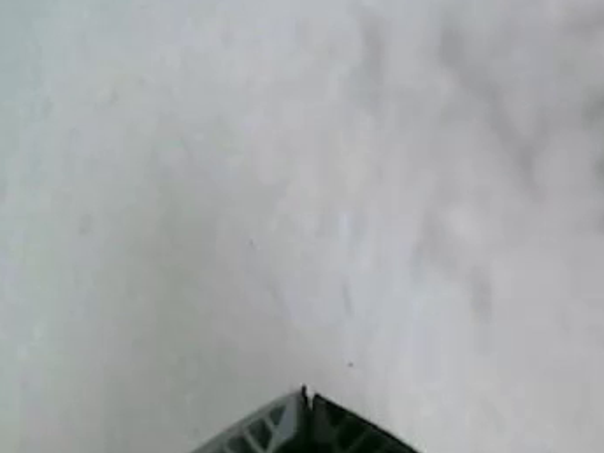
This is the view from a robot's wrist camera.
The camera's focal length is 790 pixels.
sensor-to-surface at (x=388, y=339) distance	177 mm.
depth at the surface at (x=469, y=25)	195 mm.
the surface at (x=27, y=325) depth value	225 mm.
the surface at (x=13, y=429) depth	215 mm.
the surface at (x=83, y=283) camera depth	221 mm.
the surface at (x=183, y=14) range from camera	239 mm.
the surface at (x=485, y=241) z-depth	175 mm.
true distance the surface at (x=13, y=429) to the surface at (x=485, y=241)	134 mm.
